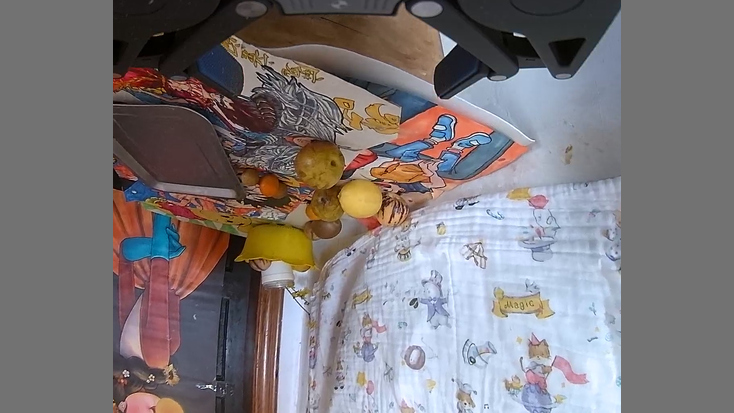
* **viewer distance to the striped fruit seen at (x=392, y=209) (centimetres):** 44.1
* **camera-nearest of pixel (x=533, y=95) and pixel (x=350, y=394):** pixel (x=533, y=95)
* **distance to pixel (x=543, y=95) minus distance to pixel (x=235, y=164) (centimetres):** -10.4
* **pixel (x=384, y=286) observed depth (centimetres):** 45.5
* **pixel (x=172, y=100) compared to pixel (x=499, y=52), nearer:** pixel (x=499, y=52)
